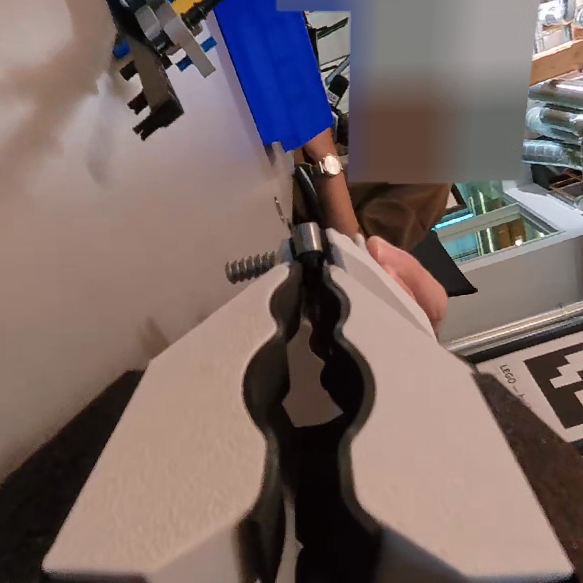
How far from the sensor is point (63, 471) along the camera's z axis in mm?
77

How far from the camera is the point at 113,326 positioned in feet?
0.539

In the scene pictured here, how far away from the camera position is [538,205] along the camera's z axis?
494.0cm

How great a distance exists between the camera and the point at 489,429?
0.082 metres

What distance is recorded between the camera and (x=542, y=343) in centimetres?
82.9

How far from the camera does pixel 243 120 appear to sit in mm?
593

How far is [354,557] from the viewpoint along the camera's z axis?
0.073 meters

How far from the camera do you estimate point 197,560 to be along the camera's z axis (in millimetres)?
65
